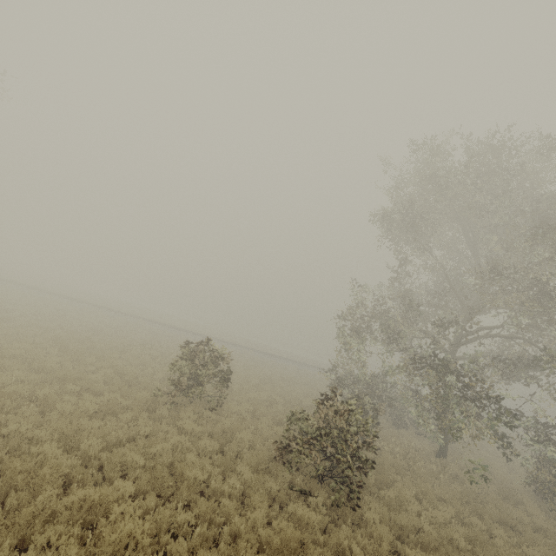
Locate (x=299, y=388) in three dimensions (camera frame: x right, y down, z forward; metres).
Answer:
(1.83, 9.54, 23.95)

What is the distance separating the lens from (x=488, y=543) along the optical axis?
801 cm

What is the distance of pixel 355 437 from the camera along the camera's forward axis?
863 centimetres

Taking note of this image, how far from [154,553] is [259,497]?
260 cm

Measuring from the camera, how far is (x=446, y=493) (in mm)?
11352

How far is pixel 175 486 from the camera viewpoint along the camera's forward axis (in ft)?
24.3

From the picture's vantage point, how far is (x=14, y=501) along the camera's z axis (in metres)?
5.14

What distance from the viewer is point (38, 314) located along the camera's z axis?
21547 mm

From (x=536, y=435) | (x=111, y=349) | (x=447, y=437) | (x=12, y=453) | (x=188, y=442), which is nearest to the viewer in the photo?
(x=12, y=453)

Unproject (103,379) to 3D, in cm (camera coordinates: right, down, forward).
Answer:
(-777, 451, 1240)

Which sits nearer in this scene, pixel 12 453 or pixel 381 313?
pixel 12 453

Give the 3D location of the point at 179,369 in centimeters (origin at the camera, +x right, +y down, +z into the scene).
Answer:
(-427, 397, 1203)

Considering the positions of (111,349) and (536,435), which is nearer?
(536,435)

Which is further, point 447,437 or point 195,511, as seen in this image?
point 447,437

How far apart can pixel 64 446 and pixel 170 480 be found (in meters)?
3.05

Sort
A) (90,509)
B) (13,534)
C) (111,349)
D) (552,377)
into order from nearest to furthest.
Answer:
(13,534)
(90,509)
(111,349)
(552,377)

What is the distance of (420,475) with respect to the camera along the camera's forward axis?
12.0m

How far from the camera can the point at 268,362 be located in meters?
33.6

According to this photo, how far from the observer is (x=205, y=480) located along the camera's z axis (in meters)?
8.01

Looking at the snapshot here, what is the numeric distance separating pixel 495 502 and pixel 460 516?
346 centimetres

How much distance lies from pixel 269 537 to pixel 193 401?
308 inches
